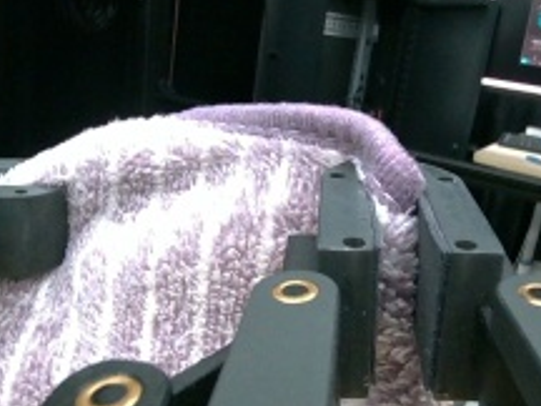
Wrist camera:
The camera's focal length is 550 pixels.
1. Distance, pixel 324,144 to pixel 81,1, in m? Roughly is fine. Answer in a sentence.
That's roughly 1.4m.
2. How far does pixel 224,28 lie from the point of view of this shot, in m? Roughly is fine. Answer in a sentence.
The depth is 1.5m.
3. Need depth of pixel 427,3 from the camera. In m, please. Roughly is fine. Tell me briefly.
Somewhere near 1.8m.
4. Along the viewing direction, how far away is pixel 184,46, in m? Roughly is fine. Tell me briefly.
Looks like 1.5m.
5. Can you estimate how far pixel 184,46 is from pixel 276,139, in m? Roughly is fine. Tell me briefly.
1.5m
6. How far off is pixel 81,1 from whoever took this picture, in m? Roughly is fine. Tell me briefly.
1.4m from the camera.
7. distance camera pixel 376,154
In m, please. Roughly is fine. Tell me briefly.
Roughly 0.1m.
